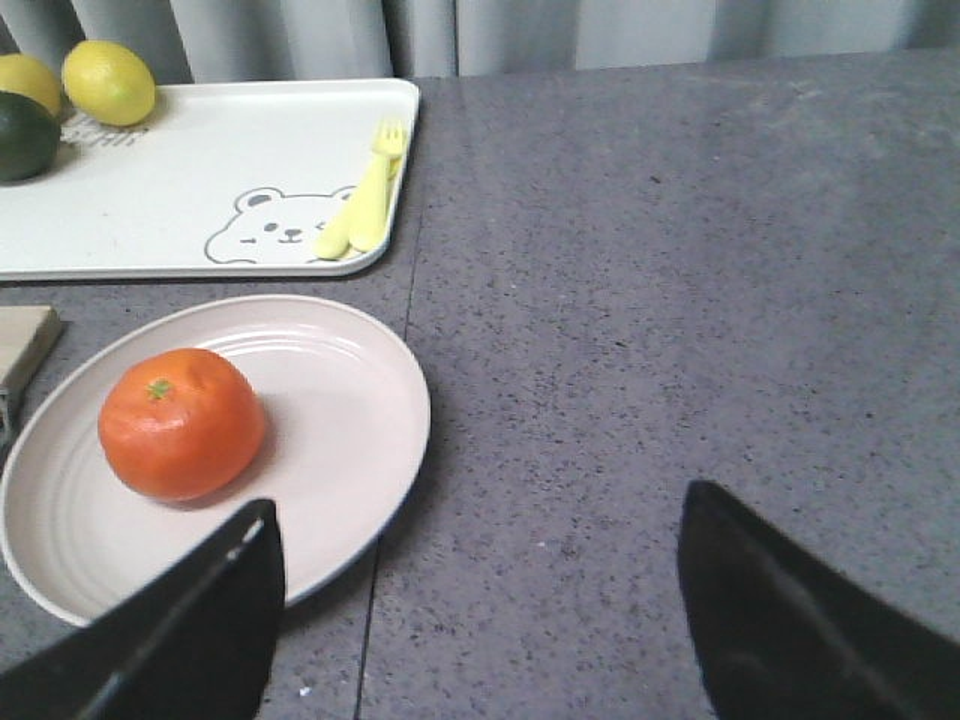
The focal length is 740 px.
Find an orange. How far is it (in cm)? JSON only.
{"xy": [182, 423], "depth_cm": 32.3}
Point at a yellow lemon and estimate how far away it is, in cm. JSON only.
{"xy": [108, 81], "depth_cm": 59.4}
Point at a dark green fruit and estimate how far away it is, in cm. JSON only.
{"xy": [27, 128], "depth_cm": 55.5}
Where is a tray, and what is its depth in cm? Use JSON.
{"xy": [218, 188], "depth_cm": 55.7}
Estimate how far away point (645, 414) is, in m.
0.373
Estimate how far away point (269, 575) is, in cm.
10.3
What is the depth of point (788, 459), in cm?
34.7
